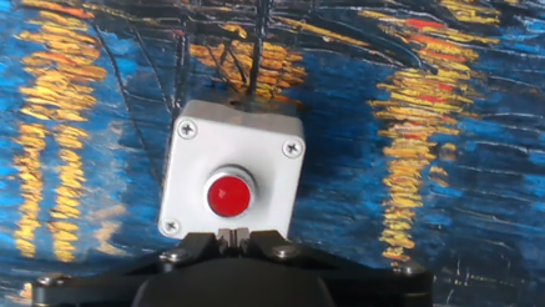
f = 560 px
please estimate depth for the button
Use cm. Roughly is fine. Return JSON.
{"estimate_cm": 31}
